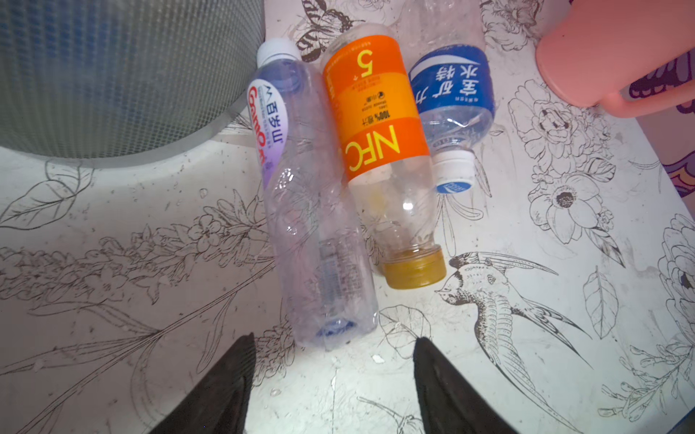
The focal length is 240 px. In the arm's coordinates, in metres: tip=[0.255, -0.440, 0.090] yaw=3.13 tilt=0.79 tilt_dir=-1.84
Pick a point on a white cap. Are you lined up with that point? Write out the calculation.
White cap: at (454, 169)
Going straight down, the gripper lands at: (318, 333)
Gap right in the image ≈ 0.092 m
Gap up in the image ≈ 0.095 m
Image right, in the arm's axes = (cos(yaw), sin(yaw)) = (cos(3.13), sin(3.13)) = (-1.000, 0.012)
Image up, in the arm's axes = (-sin(yaw), cos(yaw)) = (-0.012, -1.000)
Move = gap right × image right + gap up × image up = 0.092 × (-1.000, 0.012) + 0.095 × (-0.012, -1.000) = (-0.093, -0.094) m
New position = tip + move = (0.255, -0.440) + (-0.093, -0.094) = (0.162, -0.534) m
Distance to move = √((-0.093)² + (-0.094)²) = 0.132 m
Lined up (within 0.02 m)? 0.132 ≥ 0.02, so no
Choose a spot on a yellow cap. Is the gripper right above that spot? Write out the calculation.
Yellow cap: at (414, 269)
Going straight down, the gripper lands at: (318, 333)
Gap right in the image ≈ 0.059 m
Gap up in the image ≈ 0.032 m
Image right, in the arm's axes = (cos(yaw), sin(yaw)) = (cos(3.13), sin(3.13)) = (-1.000, 0.012)
Image up, in the arm's axes = (-sin(yaw), cos(yaw)) = (-0.012, -1.000)
Move = gap right × image right + gap up × image up = 0.059 × (-1.000, 0.012) + 0.032 × (-0.012, -1.000) = (-0.059, -0.031) m
New position = tip + move = (0.255, -0.440) + (-0.059, -0.031) = (0.196, -0.471) m
Distance to move = √((-0.059)² + (-0.031)²) = 0.067 m
Lined up (within 0.02 m)? 0.067 ≥ 0.02, so no
